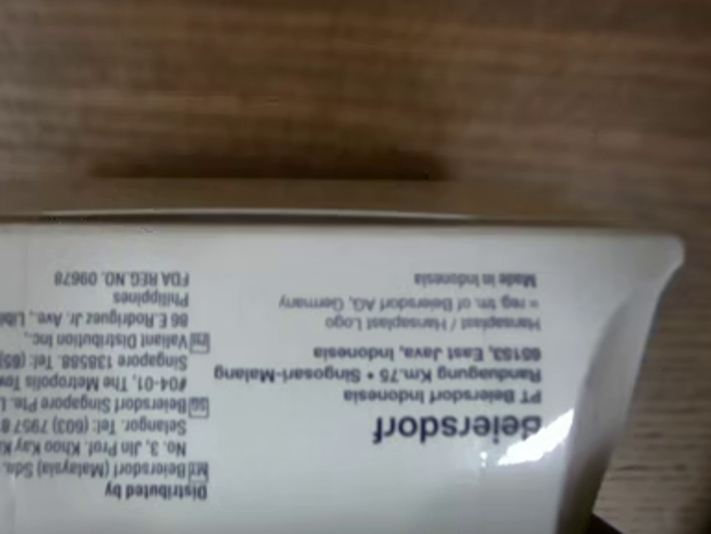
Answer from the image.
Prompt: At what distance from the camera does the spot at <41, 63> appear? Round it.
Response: 0.09 m or so.

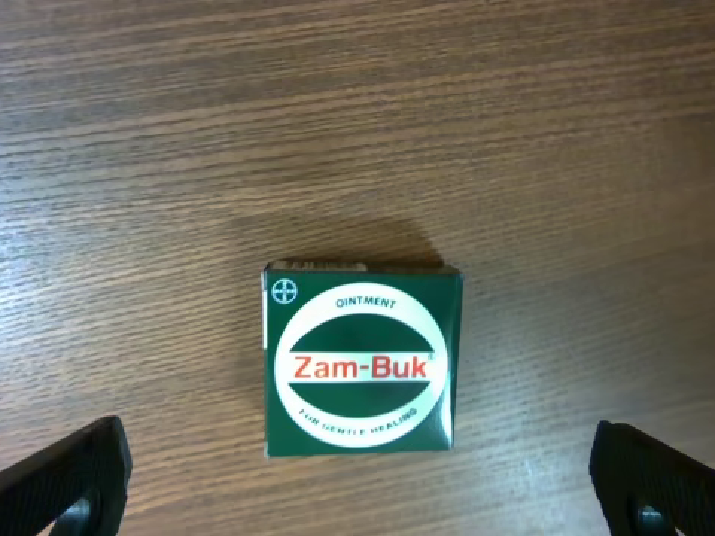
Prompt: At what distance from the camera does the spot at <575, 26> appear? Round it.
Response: 0.17 m or so.

